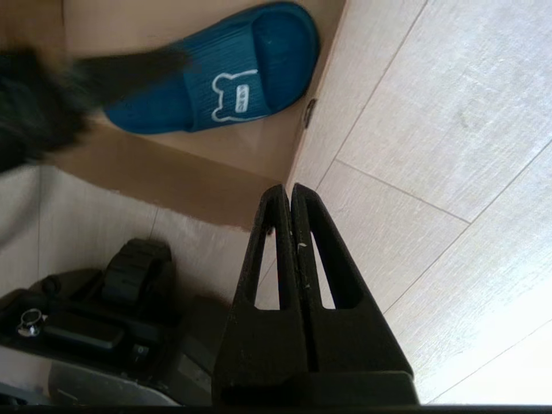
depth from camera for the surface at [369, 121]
~44.4 cm
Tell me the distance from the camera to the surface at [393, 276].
~56.2 cm
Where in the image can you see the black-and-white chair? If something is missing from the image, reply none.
none
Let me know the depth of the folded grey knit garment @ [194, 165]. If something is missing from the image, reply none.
none
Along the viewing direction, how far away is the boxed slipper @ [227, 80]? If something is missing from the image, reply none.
~38.2 cm
